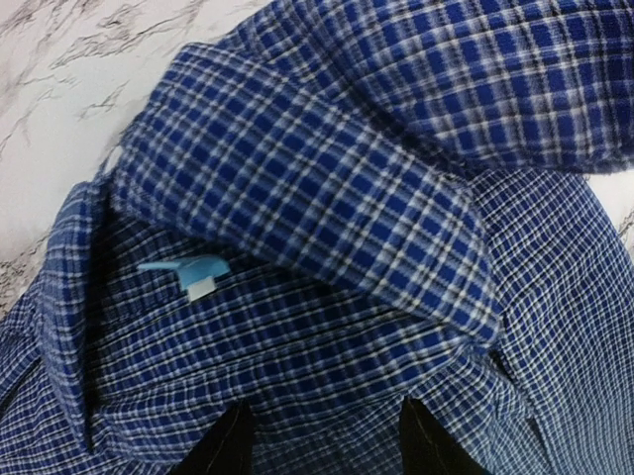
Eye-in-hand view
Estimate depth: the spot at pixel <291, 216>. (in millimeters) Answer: The spot at pixel <291, 216> is at a depth of 74 mm.
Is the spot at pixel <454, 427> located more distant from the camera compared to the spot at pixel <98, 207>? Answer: yes
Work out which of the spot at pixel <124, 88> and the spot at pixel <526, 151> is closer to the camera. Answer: Of the spot at pixel <124, 88> and the spot at pixel <526, 151>, nearest the camera position is the spot at pixel <526, 151>.
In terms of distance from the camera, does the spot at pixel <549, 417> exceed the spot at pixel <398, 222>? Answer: yes
